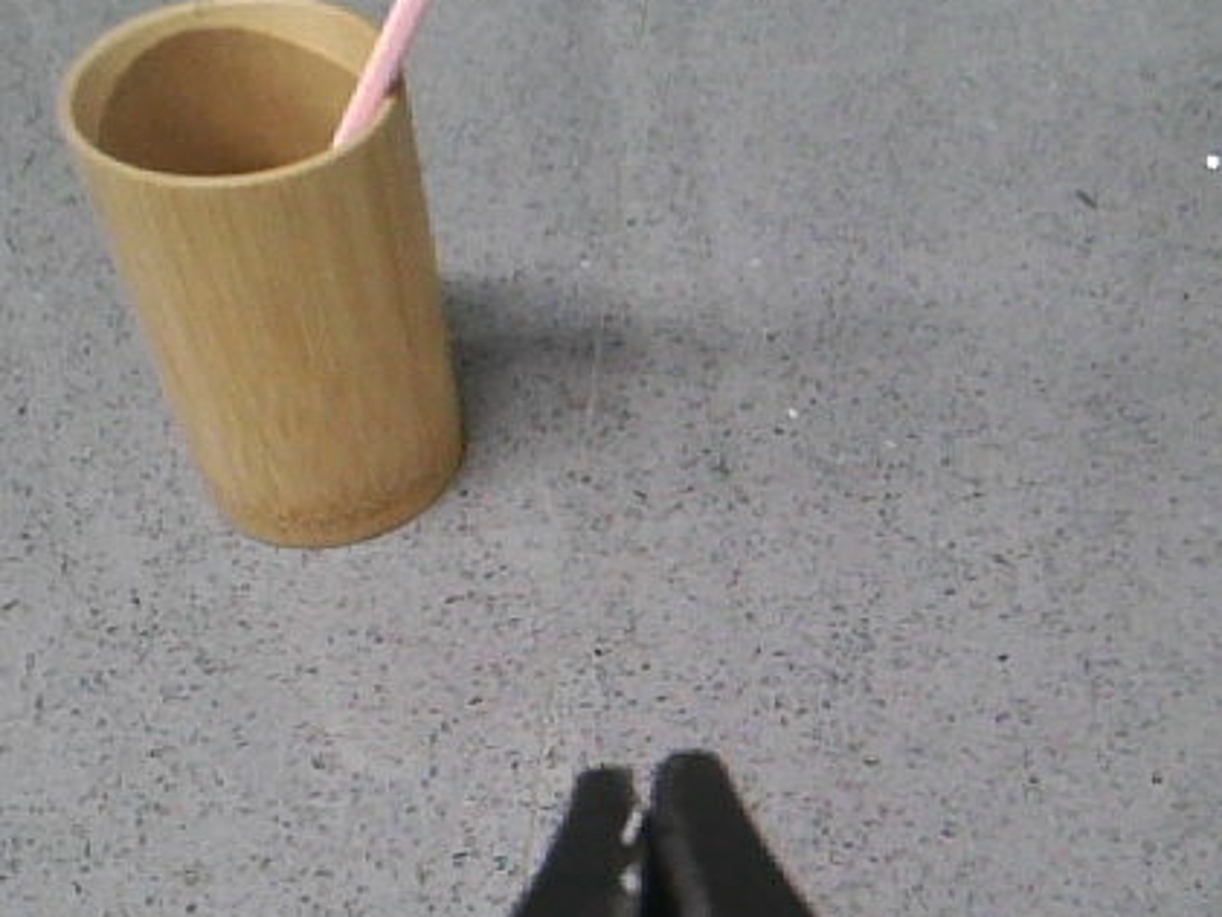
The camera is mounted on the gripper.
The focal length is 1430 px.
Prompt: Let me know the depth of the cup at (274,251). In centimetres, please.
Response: 32.4 cm

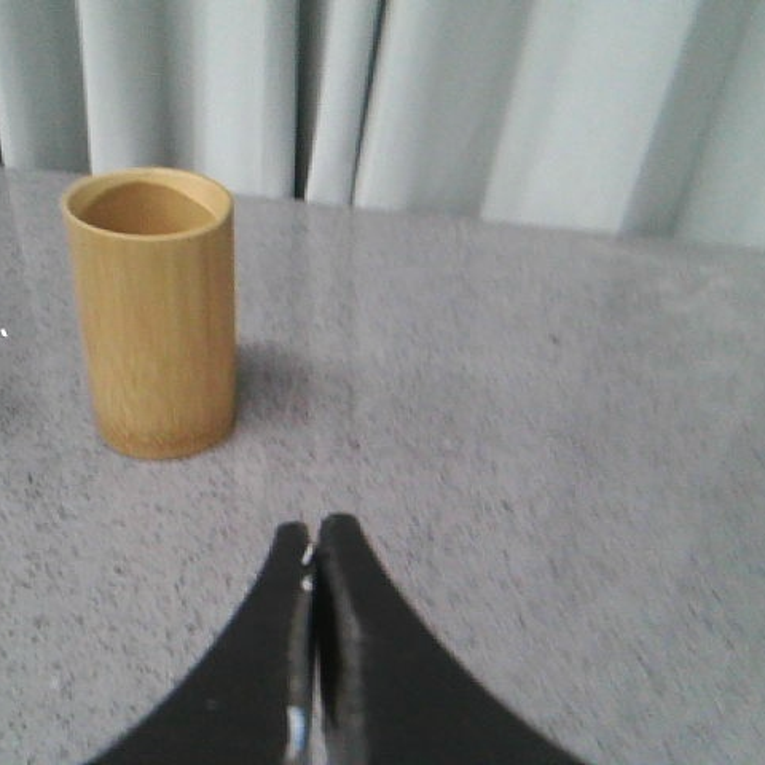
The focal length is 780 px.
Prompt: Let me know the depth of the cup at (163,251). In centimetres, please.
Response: 34.3 cm

